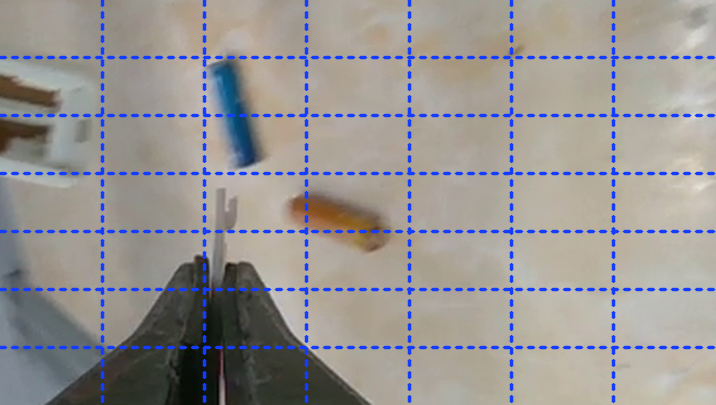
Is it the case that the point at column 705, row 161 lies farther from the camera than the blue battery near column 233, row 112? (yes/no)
No.

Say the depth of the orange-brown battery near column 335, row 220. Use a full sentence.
The orange-brown battery near column 335, row 220 lies at roughly 303 mm from the camera.

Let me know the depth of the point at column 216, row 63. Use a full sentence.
The point at column 216, row 63 has a depth from the camera of 328 mm.

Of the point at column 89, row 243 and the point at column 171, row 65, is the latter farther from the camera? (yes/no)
No.

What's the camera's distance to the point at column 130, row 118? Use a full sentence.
In this image, the depth of the point at column 130, row 118 is roughly 418 mm.

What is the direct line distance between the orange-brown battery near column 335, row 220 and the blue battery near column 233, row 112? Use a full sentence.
The blue battery near column 233, row 112 lies at a distance from the orange-brown battery near column 335, row 220 of about 64 mm.

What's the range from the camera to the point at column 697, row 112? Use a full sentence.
By my estimate, the point at column 697, row 112 is 198 mm from the camera.

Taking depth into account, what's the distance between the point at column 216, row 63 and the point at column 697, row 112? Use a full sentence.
The real-world distance between the point at column 216, row 63 and the point at column 697, row 112 is approximately 187 mm.

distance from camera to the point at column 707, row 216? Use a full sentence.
Seen from the camera, the point at column 707, row 216 lies at a depth of 205 mm.

